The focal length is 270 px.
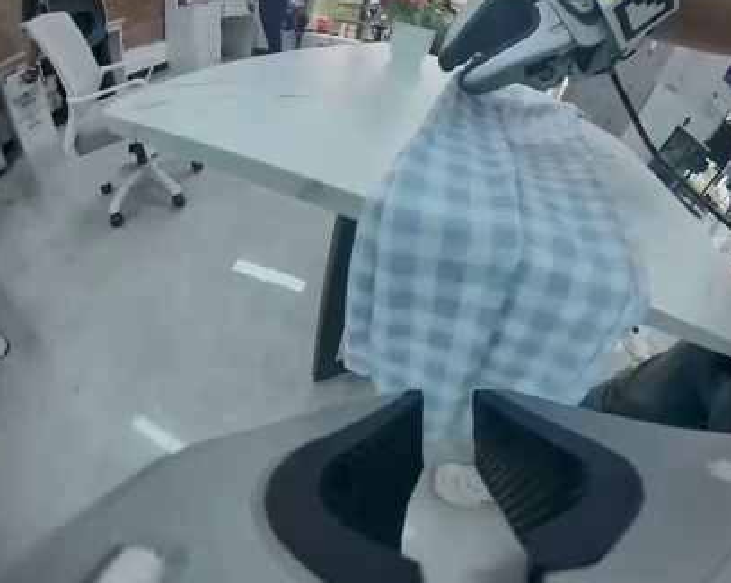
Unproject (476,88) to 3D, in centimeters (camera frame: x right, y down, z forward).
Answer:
(8.2, -16.6, 17.1)

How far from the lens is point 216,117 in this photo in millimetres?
162

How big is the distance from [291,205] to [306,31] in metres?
3.370

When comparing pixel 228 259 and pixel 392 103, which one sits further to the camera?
pixel 228 259

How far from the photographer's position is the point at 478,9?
140 millimetres

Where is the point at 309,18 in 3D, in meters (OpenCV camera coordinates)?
(-1.030, -3.603, 2.716)

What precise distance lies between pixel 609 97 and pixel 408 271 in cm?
353.1

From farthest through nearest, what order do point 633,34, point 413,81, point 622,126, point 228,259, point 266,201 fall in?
point 622,126 > point 266,201 > point 228,259 > point 413,81 > point 633,34

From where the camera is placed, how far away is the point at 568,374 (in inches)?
5.08

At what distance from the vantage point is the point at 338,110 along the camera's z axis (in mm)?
192

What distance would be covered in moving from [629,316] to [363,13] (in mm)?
4215

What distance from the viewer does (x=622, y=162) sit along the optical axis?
0.956ft

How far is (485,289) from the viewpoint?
12.2cm

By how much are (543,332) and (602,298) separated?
0.037m

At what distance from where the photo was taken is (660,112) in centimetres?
139.6

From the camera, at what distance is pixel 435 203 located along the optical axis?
120 mm

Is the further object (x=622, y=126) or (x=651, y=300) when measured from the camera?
(x=622, y=126)

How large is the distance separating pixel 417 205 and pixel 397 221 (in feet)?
0.039

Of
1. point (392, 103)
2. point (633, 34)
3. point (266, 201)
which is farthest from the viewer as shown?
point (266, 201)

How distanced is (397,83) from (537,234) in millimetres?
287

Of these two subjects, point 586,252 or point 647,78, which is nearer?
point 586,252

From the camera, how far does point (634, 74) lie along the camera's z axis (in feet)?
4.422

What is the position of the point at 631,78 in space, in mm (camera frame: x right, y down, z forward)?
(2645, -2256, 1395)
